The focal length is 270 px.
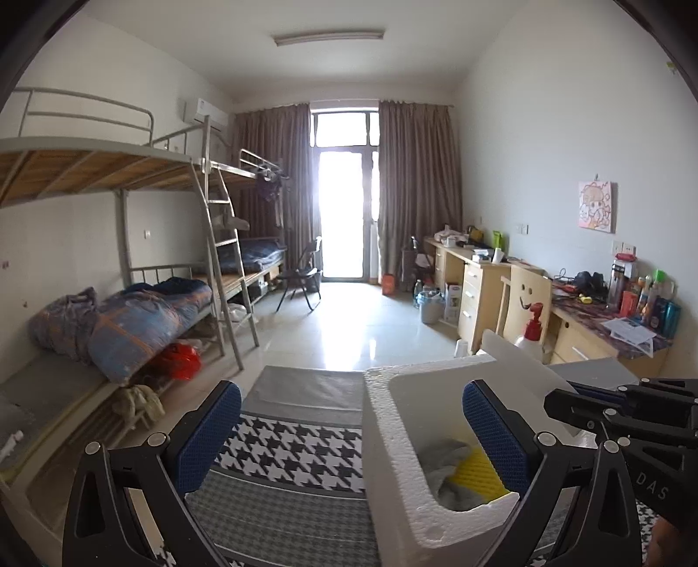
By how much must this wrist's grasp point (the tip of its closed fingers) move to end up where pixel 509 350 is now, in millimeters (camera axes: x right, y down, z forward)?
(108, -3, 29)

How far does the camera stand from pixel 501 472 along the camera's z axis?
7.0cm

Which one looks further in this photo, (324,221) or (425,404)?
(324,221)

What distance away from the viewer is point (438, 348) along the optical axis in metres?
2.135

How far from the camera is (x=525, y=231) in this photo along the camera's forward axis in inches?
74.45

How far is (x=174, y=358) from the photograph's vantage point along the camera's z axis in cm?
145.0

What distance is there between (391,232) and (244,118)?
9.453 ft

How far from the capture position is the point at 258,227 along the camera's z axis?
3622 mm

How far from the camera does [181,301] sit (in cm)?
142.3

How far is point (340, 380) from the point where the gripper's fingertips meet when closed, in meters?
0.381

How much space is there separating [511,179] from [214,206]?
255.8 cm

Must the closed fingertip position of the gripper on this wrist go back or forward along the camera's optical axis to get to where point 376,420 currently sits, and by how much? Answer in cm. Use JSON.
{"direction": "forward", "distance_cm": 5.6}

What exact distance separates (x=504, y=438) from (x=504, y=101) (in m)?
2.984

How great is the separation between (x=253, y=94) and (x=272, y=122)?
69.5cm

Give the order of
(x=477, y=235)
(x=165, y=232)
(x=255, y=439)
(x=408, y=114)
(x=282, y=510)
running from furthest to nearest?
(x=408, y=114) > (x=477, y=235) > (x=165, y=232) > (x=255, y=439) > (x=282, y=510)

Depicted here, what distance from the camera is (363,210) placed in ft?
12.060

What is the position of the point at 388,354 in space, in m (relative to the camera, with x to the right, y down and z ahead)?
(0.297, 0.401, 2.070)

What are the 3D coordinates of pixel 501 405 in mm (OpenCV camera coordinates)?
(57, 39, 86)

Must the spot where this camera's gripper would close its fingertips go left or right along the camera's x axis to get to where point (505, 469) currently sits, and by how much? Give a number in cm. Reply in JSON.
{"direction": "right", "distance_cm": 5.3}

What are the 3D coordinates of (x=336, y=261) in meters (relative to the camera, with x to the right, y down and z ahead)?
(-0.219, -0.622, 3.935)

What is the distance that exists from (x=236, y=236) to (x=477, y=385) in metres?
2.071

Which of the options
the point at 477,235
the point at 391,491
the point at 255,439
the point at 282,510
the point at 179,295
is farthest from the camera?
the point at 477,235

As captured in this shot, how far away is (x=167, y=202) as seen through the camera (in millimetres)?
2255

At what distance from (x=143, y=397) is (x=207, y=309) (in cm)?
78.6

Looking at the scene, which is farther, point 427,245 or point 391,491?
point 427,245

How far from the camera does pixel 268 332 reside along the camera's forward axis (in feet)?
7.937

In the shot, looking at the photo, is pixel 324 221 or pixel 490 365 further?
pixel 324 221
